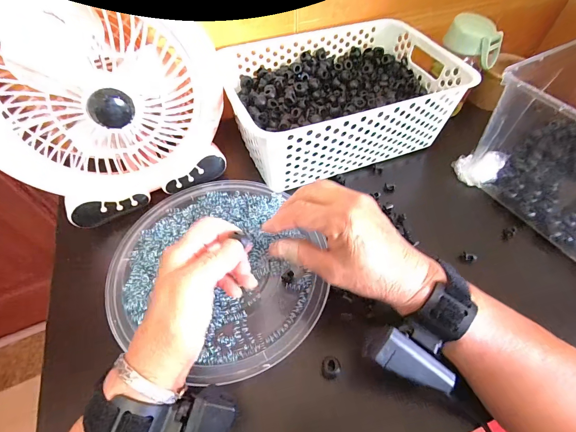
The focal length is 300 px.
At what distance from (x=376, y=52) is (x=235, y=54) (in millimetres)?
228

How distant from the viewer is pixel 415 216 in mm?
513

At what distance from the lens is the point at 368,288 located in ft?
0.781

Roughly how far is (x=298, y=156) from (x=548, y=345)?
0.288 m

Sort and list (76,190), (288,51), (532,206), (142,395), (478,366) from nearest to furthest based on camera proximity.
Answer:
(142,395)
(478,366)
(76,190)
(532,206)
(288,51)

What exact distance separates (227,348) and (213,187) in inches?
8.14

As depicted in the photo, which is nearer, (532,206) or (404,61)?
(532,206)

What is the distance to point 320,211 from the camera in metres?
0.233

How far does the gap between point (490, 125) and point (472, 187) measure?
8.8cm

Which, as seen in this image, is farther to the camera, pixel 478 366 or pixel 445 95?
pixel 445 95

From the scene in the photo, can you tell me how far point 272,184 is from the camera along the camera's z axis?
39.3 centimetres

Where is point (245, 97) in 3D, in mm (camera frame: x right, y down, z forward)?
(-61, -169, 426)

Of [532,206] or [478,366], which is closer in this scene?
[478,366]

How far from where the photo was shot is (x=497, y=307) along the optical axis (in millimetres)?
251

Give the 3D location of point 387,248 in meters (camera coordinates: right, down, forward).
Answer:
(0.079, 0.026, 0.237)

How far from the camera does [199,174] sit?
0.401m

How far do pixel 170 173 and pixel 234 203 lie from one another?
0.091 m

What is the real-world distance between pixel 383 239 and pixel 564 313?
303 mm

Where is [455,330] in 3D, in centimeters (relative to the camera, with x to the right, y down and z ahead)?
(12.6, 8.6, 22.6)

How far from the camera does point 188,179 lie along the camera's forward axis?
1.303ft

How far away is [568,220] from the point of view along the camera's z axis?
37.1 cm

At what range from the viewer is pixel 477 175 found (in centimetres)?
41.8

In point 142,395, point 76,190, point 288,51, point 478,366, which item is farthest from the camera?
point 288,51
